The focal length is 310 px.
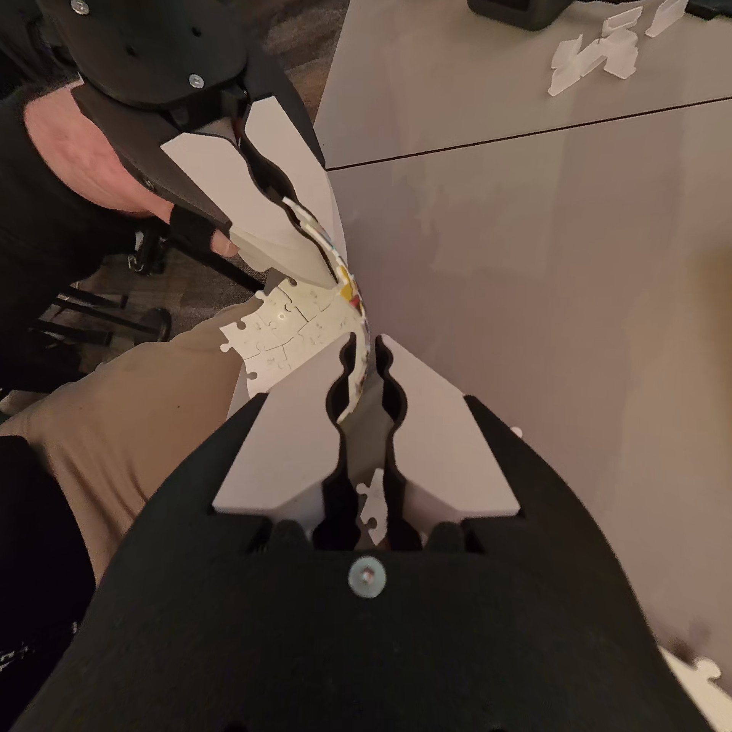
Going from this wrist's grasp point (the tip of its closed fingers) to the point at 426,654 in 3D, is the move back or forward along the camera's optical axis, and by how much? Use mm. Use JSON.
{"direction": "back", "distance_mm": 111}

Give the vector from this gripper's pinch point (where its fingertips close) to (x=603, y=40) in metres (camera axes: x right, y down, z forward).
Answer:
(0.137, -0.174, 0.026)

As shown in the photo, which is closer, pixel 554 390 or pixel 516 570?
pixel 516 570

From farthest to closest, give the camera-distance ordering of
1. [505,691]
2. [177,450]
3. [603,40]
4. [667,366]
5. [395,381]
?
[177,450] → [603,40] → [667,366] → [395,381] → [505,691]

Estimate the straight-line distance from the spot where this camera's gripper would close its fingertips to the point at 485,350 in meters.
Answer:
0.06

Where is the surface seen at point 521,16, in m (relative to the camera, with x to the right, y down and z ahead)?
(0.102, -0.230, 0.202)

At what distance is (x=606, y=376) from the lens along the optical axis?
0.14 m

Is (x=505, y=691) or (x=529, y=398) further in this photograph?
(x=529, y=398)

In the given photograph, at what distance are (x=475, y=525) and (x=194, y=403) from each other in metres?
0.31

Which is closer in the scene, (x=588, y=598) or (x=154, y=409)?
(x=588, y=598)

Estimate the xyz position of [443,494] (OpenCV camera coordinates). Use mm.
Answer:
(17, 28, 67)

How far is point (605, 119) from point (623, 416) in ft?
0.56

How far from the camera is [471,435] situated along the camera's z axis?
0.266 feet

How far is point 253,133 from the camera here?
148mm

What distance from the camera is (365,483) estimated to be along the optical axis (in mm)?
172

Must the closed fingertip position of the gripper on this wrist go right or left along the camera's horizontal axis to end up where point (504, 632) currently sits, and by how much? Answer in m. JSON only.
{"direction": "right", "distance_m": 0.019}

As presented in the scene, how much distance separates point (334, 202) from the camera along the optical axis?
163 mm

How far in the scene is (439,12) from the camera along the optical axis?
24.6cm

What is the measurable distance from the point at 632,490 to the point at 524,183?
6.40 inches

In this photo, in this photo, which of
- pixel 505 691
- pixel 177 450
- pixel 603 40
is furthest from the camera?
pixel 177 450

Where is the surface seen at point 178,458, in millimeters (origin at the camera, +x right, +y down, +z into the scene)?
(-180, 89, 296)

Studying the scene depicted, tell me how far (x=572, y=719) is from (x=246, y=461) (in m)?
0.07

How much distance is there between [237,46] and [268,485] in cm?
19.5

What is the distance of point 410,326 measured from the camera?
0.18 m

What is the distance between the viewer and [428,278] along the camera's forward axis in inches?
7.28

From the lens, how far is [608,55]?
177mm

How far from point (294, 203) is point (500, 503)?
0.15 metres
